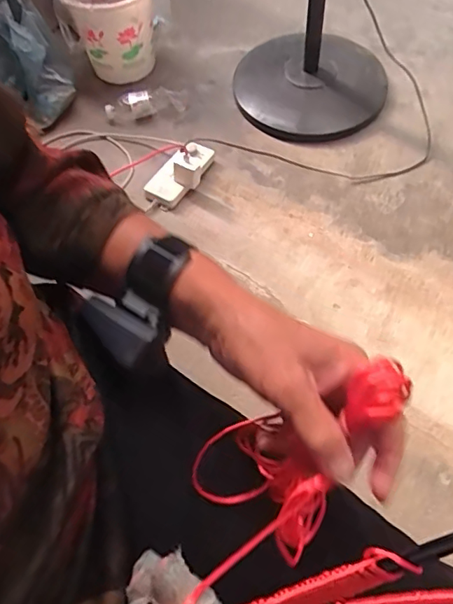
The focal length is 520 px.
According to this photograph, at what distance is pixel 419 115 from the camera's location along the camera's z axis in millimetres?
1311

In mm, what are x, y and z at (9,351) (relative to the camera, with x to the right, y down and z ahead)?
(-108, 25, 258)

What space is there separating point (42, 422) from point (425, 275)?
2.916 feet

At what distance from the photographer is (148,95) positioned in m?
1.24

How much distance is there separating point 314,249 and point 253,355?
764mm

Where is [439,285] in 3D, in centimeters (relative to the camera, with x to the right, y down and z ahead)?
(40.6, -3.2, 99.3)

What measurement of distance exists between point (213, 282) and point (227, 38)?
1.40m

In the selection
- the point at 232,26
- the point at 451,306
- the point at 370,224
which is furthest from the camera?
the point at 232,26

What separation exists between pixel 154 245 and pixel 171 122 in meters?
0.98

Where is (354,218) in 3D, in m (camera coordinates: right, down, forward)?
(0.273, -0.180, 1.096)

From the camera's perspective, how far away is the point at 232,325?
311 mm

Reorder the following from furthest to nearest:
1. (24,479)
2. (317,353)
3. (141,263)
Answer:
(141,263) > (317,353) > (24,479)

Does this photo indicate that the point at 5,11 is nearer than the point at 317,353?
No

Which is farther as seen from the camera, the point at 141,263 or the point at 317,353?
the point at 141,263

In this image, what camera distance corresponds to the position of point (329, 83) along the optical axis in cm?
126.3

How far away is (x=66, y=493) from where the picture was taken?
266 millimetres

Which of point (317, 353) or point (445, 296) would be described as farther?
point (445, 296)

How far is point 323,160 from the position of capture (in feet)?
3.95

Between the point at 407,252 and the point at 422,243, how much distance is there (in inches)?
1.31

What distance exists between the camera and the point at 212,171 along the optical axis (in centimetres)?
117.3

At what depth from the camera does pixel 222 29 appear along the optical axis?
5.008 feet

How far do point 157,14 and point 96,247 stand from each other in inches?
46.74

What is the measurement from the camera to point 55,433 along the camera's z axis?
28.3cm
